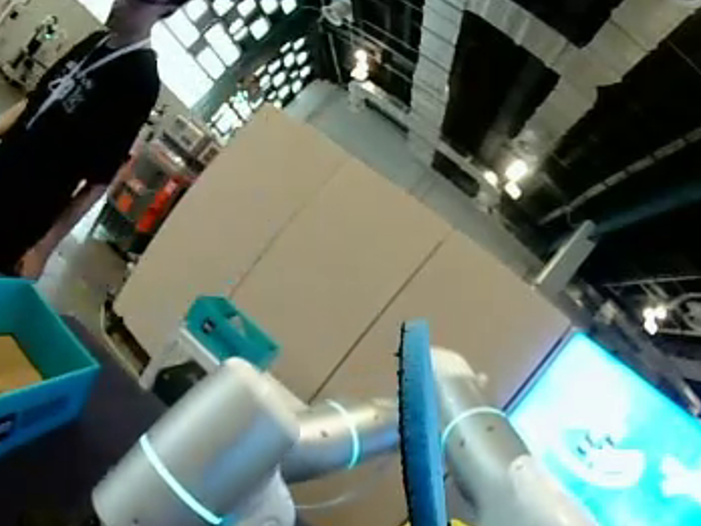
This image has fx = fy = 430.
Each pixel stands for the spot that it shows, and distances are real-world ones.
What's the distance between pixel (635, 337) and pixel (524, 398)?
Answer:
6.10 m.
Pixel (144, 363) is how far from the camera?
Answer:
2.64 m.
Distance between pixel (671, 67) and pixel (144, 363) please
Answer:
5.24 m.
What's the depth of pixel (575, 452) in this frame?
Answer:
1.49 m.
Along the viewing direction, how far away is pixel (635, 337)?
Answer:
6.17 m.
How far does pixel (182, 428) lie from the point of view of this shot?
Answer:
0.30 m.
